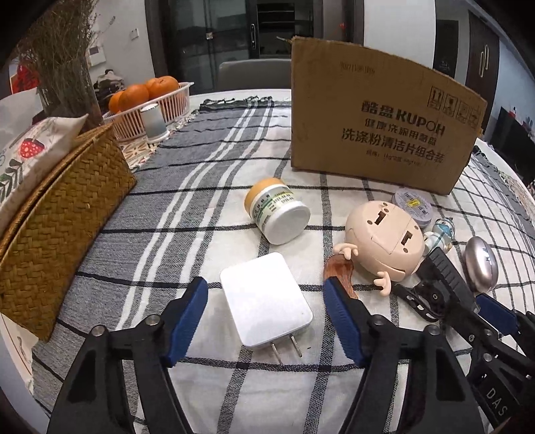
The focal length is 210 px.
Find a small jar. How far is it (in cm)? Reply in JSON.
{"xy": [272, 205], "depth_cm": 14.4}
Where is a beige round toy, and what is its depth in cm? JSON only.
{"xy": [383, 237], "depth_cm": 12.3}
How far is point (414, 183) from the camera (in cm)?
20.1
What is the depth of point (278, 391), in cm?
9.4
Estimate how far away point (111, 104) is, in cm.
35.9
